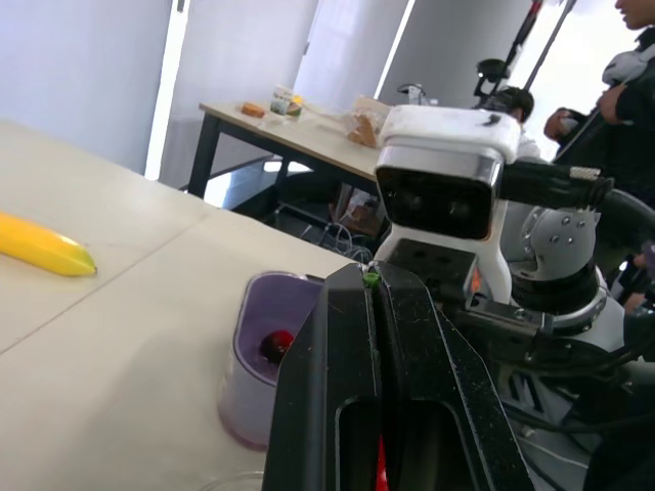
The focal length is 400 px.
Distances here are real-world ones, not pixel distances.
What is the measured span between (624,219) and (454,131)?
7.5 cm

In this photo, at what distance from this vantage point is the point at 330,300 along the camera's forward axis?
7.3 cm

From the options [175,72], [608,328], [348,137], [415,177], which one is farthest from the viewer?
[348,137]

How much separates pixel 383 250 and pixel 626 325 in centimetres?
22.0

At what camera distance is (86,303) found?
362mm

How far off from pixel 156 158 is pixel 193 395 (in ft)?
3.462

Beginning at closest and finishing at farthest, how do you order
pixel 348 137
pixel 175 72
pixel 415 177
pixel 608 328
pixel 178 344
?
pixel 415 177
pixel 608 328
pixel 178 344
pixel 175 72
pixel 348 137

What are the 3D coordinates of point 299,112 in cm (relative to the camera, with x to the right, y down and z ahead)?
(-11.2, -51.4, 155.6)

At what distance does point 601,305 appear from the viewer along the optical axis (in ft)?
0.886

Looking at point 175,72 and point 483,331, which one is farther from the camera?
point 175,72

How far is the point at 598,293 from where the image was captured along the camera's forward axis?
0.876 ft

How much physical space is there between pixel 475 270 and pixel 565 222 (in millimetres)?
106

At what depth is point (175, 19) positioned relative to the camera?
3.600ft

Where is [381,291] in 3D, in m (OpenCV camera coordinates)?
(0.010, 0.009, 0.077)

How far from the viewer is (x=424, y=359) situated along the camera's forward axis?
0.062m

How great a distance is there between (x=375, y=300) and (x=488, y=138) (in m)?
0.077

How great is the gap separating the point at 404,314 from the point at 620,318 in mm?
289

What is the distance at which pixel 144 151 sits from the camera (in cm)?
118.9

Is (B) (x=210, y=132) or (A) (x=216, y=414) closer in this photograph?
(A) (x=216, y=414)

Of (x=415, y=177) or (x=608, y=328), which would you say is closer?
(x=415, y=177)

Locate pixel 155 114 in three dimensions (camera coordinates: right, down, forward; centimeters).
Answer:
(-50.7, -38.2, 116.8)

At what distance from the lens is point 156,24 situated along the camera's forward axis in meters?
1.043

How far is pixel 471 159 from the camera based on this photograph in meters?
0.127
